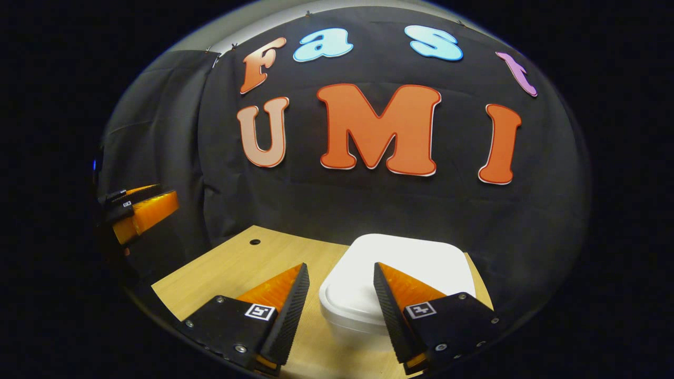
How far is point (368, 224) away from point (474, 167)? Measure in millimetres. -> 406 millimetres.
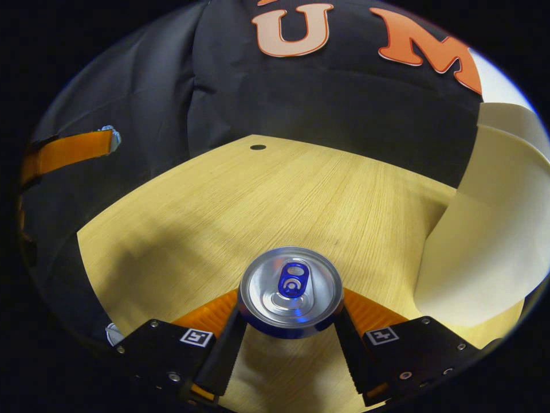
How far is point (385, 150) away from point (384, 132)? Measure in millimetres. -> 65 millimetres.
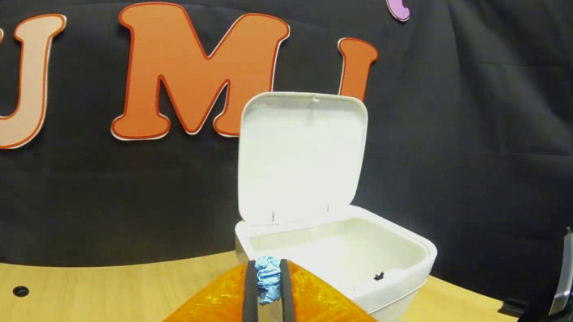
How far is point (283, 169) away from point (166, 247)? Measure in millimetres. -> 428 millimetres.
